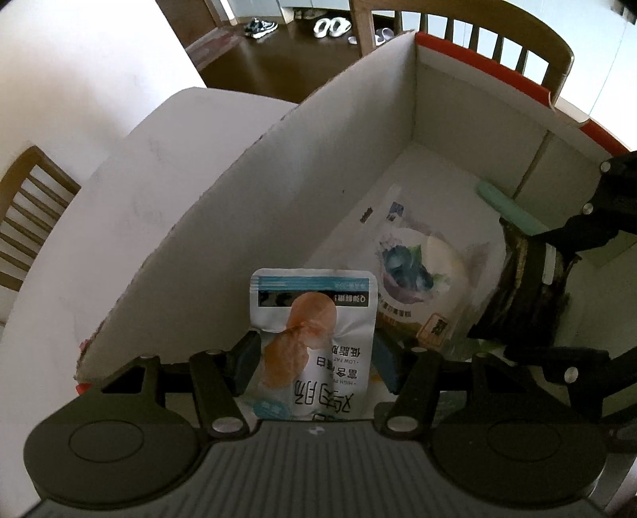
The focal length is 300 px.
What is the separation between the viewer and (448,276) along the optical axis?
0.147 meters

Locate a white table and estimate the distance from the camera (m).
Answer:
(120, 199), 0.295 m

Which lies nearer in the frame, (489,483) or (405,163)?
(489,483)

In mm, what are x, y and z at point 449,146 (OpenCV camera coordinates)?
(106, -94, 205)

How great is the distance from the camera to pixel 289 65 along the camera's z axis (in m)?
1.559

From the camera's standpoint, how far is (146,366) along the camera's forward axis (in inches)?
3.23

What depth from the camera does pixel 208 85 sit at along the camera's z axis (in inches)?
65.38

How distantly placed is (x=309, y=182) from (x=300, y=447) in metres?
0.139

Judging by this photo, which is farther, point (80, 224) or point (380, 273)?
point (80, 224)

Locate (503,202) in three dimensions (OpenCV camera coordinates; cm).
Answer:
(14.4, -4.8, 19.1)

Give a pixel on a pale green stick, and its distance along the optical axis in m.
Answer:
[514,211], 0.189 m

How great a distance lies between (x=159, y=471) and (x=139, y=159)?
14.81 inches

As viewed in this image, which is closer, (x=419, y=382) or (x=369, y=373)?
(x=419, y=382)

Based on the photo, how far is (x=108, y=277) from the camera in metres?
0.257

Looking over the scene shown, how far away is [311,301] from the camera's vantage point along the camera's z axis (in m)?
0.153

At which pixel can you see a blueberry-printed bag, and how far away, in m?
[410, 275], 0.150 m

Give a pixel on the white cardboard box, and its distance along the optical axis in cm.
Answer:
(319,179), 16.8 cm

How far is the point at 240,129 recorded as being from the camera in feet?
0.947

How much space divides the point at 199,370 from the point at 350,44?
2.091m

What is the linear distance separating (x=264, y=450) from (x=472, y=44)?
681 millimetres

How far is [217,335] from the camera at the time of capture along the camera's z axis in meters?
0.176
